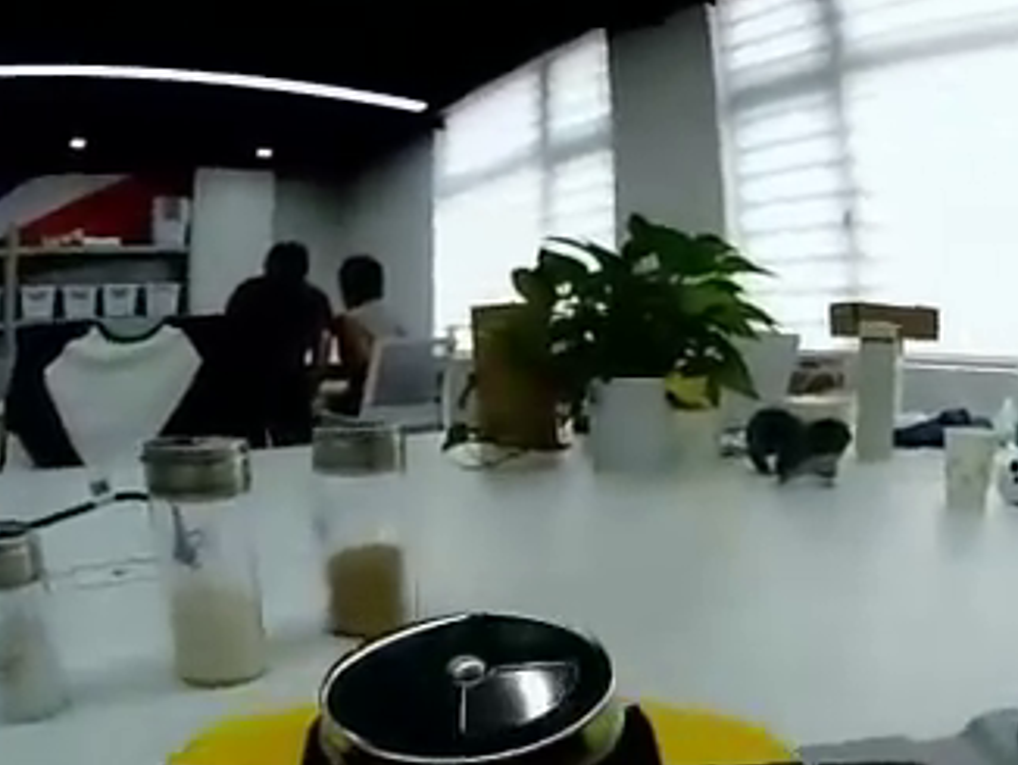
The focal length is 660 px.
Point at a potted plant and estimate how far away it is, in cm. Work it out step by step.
Pixel: (647, 310)
Edges: (544, 372), (760, 309)
Size in the image = sqrt((760 - 544)**2 + (372 - 309)**2) = 225 px
Real size ~ 32.7 cm
Depth = focal length * real size / size in the image = 660 * 32.7 / 225 = 95.9 cm
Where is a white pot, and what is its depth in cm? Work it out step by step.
Pixel: (635, 435)
Edges: (591, 424), (672, 424)
Size in the image = 672 - 591 = 81 px
Real size ~ 11.5 cm
Depth = focal length * real size / size in the image = 660 * 11.5 / 81 = 93.7 cm
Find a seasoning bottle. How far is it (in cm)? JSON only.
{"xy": [198, 476], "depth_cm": 28.5}
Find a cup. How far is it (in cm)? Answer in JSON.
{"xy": [969, 444], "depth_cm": 59.6}
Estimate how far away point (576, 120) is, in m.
3.218
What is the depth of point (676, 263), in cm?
89.5
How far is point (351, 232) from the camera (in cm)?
533.8
